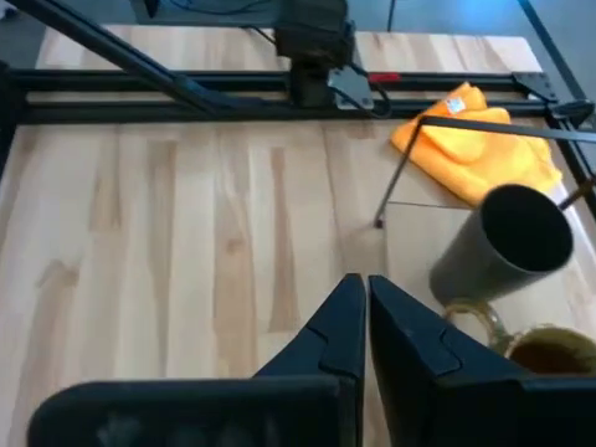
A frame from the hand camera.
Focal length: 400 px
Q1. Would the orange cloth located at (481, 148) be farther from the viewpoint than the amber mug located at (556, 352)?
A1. yes

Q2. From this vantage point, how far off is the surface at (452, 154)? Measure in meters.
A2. The camera is 0.513 meters from the surface at (452, 154).

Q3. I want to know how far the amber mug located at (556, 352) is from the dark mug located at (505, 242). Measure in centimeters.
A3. Around 9.7 centimeters.

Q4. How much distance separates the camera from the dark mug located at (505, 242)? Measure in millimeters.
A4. It's 340 millimeters away.

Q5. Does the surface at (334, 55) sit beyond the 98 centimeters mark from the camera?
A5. no

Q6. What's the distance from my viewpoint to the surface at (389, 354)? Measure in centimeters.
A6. The camera is 8.3 centimeters from the surface at (389, 354).

